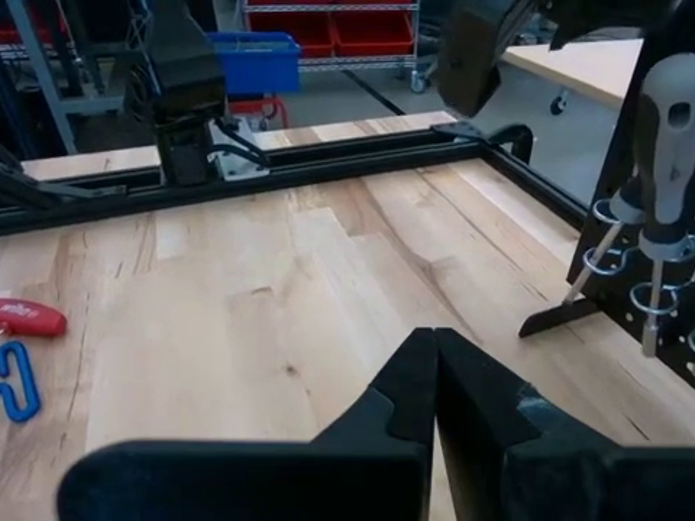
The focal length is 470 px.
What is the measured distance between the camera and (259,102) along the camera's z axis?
249.6 centimetres

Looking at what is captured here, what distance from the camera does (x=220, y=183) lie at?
528 mm

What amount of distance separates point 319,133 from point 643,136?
53.3cm

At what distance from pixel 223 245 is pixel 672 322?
375 millimetres

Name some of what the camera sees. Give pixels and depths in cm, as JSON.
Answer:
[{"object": "T-handle keys", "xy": [12, 314], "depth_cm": 37.0}]

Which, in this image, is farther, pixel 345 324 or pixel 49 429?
pixel 345 324

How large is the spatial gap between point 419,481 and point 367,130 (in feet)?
2.255

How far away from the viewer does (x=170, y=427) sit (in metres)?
0.301

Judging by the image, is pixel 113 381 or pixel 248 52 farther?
pixel 248 52

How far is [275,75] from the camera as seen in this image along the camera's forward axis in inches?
92.24

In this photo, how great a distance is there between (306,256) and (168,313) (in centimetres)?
12.7

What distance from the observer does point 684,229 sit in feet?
0.708

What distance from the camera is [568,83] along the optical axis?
1.025m

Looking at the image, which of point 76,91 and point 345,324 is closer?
point 345,324

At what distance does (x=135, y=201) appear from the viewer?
512 mm

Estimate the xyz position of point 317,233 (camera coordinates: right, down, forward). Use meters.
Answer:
(-0.028, -0.027, 0.474)

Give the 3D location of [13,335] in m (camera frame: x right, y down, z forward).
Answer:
(-0.251, 0.056, 0.374)

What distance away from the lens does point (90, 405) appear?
1.041 ft
